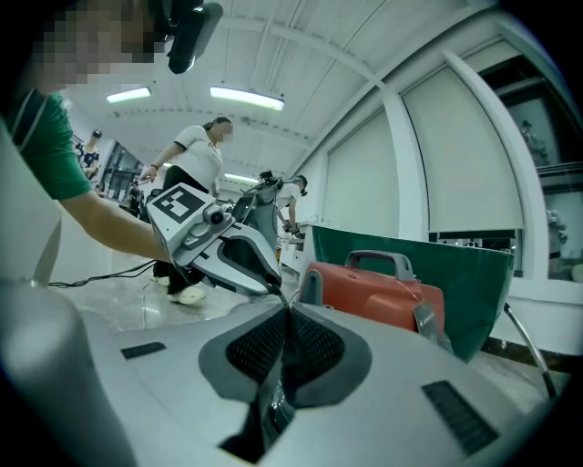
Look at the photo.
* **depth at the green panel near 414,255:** 387mm
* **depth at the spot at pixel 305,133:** 2530mm
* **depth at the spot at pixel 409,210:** 928mm
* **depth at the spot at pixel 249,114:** 2106mm
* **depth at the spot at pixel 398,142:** 1019mm
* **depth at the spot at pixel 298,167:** 3568mm
